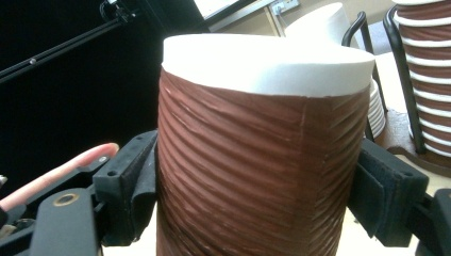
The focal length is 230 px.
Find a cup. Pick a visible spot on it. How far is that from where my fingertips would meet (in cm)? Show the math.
Where the fingertips would meet: at (243, 145), depth: about 11.2 cm
Cup: at (255, 132), depth: about 5.5 cm
Forward = object depth - fingertip depth = 5.5 - 11.2 = -5.7 cm
Right of the fingertips: about -0.2 cm
Down from the fingertips: about -0.7 cm
Straight-line distance = sqrt(forward^2 + right^2 + down^2) = sqrt((-5.7)^2 + (-0.2)^2 + (-0.7)^2) = 5.7 cm
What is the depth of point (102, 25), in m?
1.218
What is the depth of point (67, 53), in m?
1.109
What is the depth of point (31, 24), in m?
1.032
